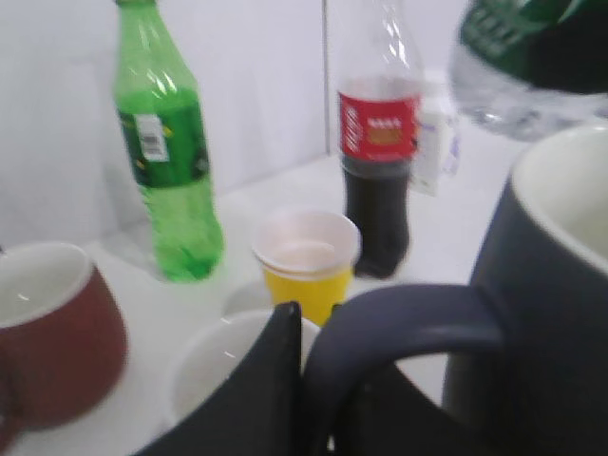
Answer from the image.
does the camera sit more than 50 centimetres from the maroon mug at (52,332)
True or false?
false

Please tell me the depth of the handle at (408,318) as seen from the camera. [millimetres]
80 millimetres

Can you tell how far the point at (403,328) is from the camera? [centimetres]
7.9 centimetres

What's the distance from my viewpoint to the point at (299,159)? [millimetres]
597 millimetres

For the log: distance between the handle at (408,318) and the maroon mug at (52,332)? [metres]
0.245 metres

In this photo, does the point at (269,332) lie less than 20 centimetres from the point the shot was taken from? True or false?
true

